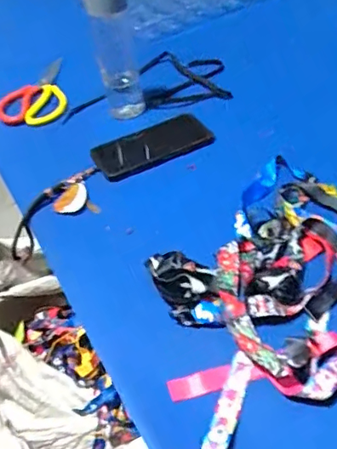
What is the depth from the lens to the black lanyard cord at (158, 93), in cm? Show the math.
Edge pixels: (64, 117), (231, 94)
Real span parallel to the image plane ≈ 28.3 cm
Span in pixels = √((231 - 64)² + (117 - 94)²) = 169 px
Focal length ≈ 500 px
Depth = focal length · real span / span in pixels = 500 · 28.3 / 169 = 83.7 cm
